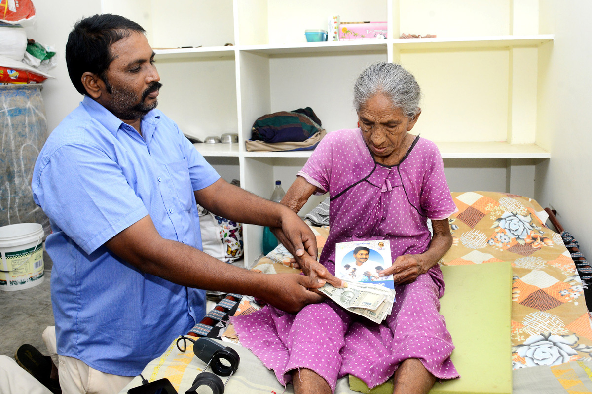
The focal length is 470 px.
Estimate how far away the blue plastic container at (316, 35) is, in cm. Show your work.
Edge pixels: (305, 34), (327, 34)
True size ≈ 15.6 cm
Size in the image = 327 − 305 = 22 px
Depth = focal length × true size / size in the image = 470 × 15.6 / 22 = 333.3 cm
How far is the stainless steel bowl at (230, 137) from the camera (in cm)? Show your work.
Edge pixels: (220, 137), (238, 137)
True size ≈ 14.5 cm
Size in the image = 238 − 220 = 18 px
Depth = focal length × true size / size in the image = 470 × 14.5 / 18 = 378.6 cm
